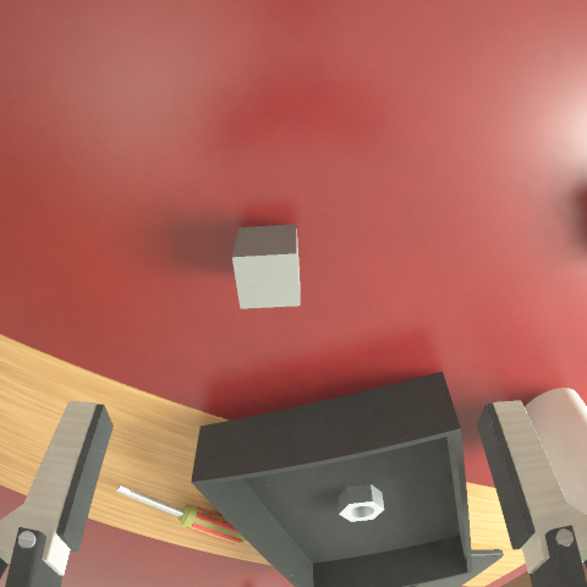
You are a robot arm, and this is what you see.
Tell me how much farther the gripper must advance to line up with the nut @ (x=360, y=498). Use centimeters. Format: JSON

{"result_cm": 10.0}

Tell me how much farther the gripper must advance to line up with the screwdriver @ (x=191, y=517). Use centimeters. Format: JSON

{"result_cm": 9.9}

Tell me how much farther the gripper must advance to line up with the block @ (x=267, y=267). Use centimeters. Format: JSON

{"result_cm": 9.5}

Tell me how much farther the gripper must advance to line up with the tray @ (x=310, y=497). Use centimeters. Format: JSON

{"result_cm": 11.2}

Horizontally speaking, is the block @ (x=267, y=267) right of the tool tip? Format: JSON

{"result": false}

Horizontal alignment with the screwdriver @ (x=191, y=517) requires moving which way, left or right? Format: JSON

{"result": "left"}

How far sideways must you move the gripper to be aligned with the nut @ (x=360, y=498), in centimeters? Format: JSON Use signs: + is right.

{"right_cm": 4.7}

